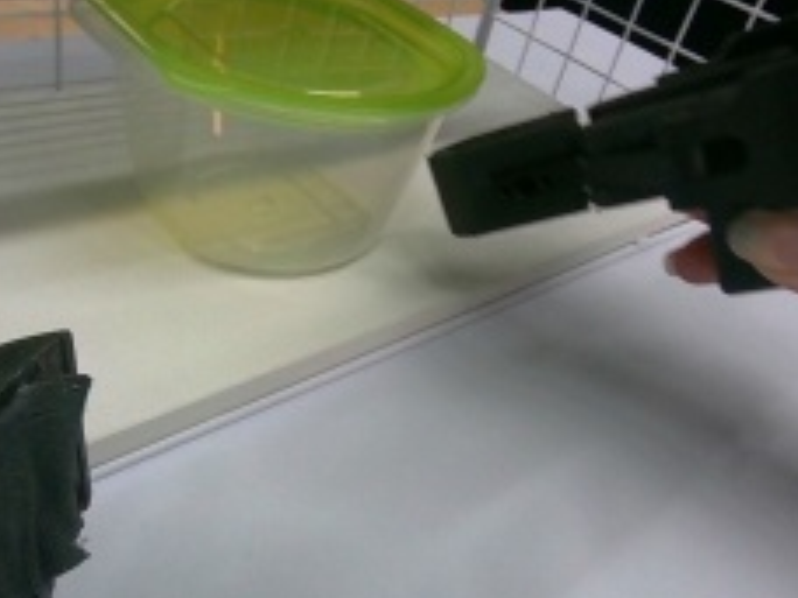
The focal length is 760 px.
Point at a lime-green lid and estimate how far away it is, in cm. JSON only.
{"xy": [271, 36], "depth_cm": 23.1}
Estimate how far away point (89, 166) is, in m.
0.241
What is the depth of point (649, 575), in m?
0.190
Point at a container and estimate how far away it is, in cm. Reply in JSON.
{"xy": [250, 201], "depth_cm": 19.8}
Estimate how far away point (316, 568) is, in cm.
17.0
